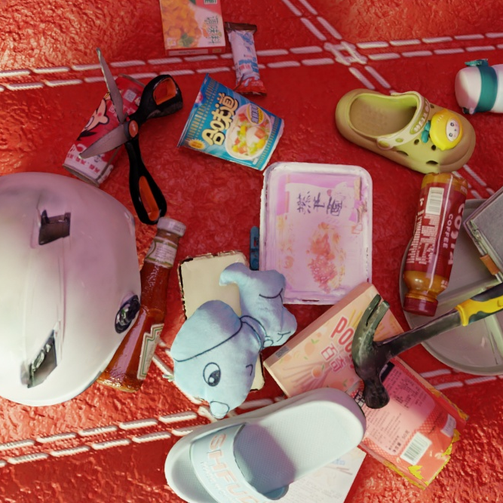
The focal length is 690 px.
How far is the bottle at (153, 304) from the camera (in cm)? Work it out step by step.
Edges: (180, 222), (117, 389)
Real span across the view ≈ 21.1 cm
Span in the image = √((180 - 117)² + (389 - 222)²) = 178 px
Depth = focal length × real span / span in the image = 690 × 21.1 / 178 = 81.8 cm
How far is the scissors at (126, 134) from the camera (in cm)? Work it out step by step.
Edges: (163, 74), (142, 222)
Real span across the view ≈ 17.2 cm
Span in the image = √((163 - 142)² + (222 - 74)²) = 149 px
Depth = focal length × real span / span in the image = 690 × 17.2 / 149 = 79.7 cm
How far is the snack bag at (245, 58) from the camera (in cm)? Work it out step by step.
Edges: (239, 22), (250, 95)
Real span across the view ≈ 9.5 cm
Span in the image = √((250 - 239)² + (95 - 22)²) = 74 px
Depth = focal length × real span / span in the image = 690 × 9.5 / 74 = 88.6 cm
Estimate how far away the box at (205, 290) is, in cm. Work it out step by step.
Edges: (231, 251), (251, 389)
Real span across the view ≈ 16.6 cm
Span in the image = √((251 - 231)² + (389 - 251)²) = 139 px
Depth = focal length × real span / span in the image = 690 × 16.6 / 139 = 82.4 cm
